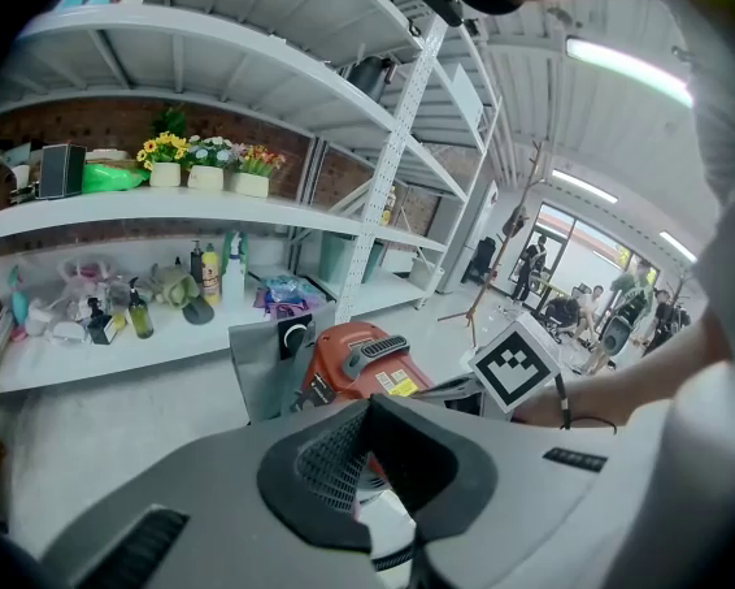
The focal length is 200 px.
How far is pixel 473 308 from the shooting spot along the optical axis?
60.16 inches

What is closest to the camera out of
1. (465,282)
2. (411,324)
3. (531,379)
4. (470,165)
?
(531,379)

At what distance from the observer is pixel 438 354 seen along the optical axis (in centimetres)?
120.3

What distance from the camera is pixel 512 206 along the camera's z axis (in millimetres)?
3955

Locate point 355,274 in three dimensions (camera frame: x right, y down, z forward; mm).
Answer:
(-56, -89, 884)

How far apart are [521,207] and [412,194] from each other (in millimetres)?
1054

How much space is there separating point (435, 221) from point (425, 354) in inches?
71.71

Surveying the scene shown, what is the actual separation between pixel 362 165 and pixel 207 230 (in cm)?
114.4

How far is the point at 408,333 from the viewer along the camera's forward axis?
4.358ft

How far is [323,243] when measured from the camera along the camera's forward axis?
1123mm

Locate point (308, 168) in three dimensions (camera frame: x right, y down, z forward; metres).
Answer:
(-0.340, -0.736, 1.018)

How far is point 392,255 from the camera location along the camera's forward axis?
2.08m

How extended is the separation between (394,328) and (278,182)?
1.18 metres

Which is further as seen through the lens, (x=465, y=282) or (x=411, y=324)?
(x=465, y=282)

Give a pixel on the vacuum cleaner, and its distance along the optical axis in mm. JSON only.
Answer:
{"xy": [357, 359], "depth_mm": 283}

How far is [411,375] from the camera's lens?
340 millimetres

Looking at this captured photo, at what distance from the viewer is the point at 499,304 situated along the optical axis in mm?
3147

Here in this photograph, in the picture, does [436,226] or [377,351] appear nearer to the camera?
[377,351]
